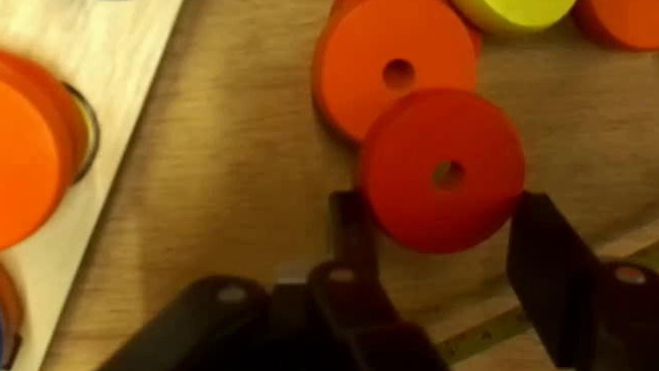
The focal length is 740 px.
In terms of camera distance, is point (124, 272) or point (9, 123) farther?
point (124, 272)

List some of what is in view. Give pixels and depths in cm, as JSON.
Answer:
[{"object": "round orange block", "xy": [437, 145], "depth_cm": 15.8}, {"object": "paler orange disc", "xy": [382, 38], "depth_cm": 16.1}]

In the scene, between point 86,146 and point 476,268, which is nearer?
point 86,146

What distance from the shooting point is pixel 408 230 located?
16.2 centimetres

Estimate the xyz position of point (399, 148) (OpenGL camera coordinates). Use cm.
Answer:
(1.5, 0.8, -15.7)

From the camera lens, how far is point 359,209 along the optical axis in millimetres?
156

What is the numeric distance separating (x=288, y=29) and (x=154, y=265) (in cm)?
6.7

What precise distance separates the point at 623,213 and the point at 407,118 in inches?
3.22

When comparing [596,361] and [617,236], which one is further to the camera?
[617,236]

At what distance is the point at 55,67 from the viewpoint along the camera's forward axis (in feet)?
0.491

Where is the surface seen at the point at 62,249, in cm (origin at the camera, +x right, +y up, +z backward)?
(-5.8, -1.4, -16.1)

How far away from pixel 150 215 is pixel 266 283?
34 mm

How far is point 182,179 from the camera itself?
0.182 metres

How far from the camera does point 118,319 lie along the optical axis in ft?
0.614

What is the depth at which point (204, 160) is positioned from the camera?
0.596 feet

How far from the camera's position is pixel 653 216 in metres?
0.205

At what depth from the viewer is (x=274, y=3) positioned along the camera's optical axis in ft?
0.576

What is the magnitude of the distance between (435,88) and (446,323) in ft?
0.235
